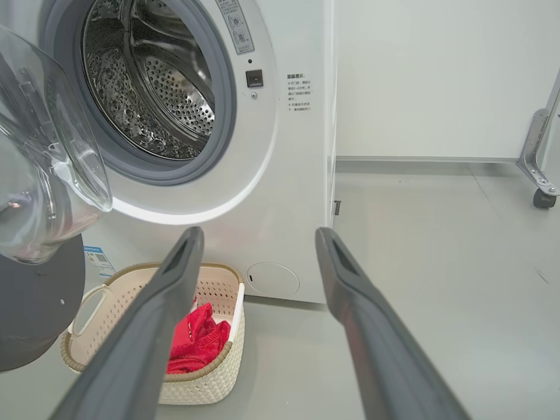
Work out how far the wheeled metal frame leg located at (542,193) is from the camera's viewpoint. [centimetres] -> approx. 84.8 centimetres
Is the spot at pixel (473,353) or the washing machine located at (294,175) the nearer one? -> the washing machine located at (294,175)
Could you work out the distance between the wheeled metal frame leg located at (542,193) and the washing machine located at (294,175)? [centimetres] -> approx. 81.0 centimetres
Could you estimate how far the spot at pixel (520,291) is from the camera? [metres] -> approx. 0.629 metres
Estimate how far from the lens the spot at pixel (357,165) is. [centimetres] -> approx. 120.4 centimetres
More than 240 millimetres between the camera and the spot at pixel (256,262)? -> yes
